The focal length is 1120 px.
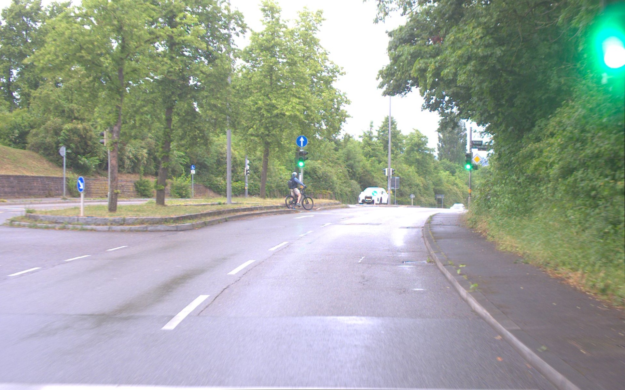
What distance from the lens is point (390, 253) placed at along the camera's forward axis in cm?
2249

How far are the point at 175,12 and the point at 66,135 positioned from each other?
35.4m

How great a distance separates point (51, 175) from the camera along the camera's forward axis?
2491 inches

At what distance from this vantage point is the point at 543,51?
2519 cm

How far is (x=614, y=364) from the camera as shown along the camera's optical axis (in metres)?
8.48

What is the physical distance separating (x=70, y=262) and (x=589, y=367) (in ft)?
39.9

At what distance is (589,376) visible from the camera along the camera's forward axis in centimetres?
804

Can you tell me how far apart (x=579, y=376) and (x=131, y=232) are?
2118cm

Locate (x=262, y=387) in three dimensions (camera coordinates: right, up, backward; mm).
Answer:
(-357, -1451, -8270)

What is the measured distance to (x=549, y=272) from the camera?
1610cm

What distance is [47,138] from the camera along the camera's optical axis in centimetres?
7099

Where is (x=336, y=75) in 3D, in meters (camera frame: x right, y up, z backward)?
(1.55, 6.80, -66.27)

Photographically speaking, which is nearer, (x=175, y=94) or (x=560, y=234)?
(x=560, y=234)

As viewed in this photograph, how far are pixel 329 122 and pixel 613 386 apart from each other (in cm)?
6124

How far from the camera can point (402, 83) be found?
31482mm

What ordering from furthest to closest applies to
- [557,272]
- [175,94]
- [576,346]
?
[175,94]
[557,272]
[576,346]

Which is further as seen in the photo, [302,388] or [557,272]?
[557,272]

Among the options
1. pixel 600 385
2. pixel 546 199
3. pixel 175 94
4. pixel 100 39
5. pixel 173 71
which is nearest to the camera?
pixel 600 385

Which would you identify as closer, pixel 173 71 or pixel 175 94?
pixel 173 71

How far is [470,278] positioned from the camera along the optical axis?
1566 cm

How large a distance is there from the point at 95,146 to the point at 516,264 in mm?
58075

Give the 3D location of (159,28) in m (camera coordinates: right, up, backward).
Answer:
(-4.68, 5.02, -34.69)

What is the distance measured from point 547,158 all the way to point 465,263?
20.1 feet
